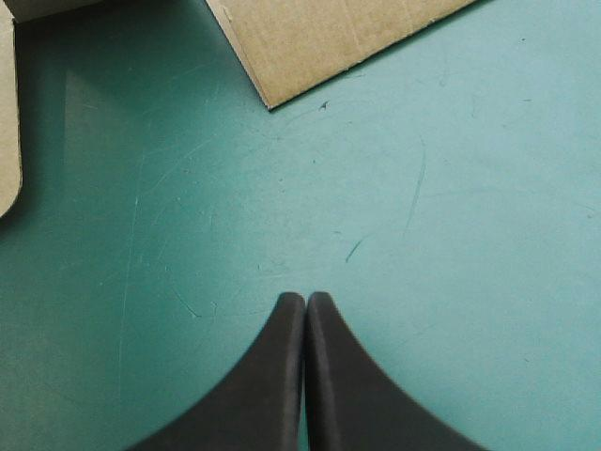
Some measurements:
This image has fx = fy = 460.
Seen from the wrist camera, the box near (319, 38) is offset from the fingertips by 0.009 m right.
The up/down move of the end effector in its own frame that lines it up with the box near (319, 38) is 0.068 m up.
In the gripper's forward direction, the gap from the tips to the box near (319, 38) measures 0.150 m.
